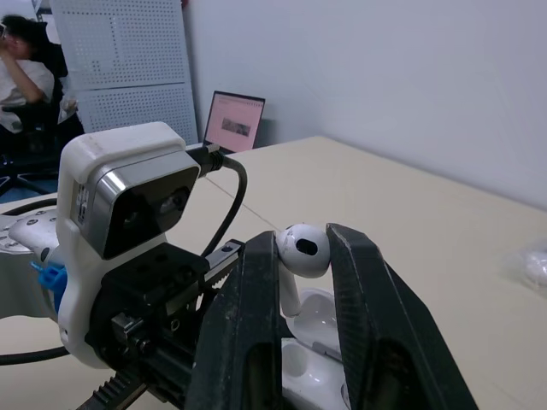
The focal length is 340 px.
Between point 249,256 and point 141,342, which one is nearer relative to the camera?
point 249,256

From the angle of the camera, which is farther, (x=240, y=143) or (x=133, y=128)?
(x=240, y=143)

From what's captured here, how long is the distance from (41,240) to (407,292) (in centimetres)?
18.8

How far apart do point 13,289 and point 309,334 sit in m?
0.177

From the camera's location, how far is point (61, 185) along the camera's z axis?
125 millimetres

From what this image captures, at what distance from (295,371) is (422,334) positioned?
6.3 cm

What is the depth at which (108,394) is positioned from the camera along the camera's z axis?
12.6 centimetres

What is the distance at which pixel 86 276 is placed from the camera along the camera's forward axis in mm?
144

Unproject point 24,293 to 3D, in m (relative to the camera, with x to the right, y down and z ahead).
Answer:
(-0.142, 0.049, 0.187)

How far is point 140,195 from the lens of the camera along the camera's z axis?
123 mm

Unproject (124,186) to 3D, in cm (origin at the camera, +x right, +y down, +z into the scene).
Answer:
(-5.2, -0.7, 11.5)

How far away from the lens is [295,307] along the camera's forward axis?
0.377ft

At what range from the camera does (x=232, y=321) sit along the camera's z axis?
6.3 cm

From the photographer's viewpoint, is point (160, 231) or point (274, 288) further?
point (160, 231)

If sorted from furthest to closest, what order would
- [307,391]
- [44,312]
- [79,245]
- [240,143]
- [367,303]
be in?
[240,143] → [44,312] → [79,245] → [307,391] → [367,303]

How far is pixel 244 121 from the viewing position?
1.097 m

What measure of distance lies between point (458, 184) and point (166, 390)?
0.665 m

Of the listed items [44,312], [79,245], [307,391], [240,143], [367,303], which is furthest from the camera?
[240,143]

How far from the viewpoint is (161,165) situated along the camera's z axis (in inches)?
5.03

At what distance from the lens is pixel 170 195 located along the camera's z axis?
0.451 ft

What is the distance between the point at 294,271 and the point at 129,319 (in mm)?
82

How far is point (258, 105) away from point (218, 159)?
0.933m

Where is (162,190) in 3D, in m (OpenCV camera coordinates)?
(-0.044, -0.006, 0.131)
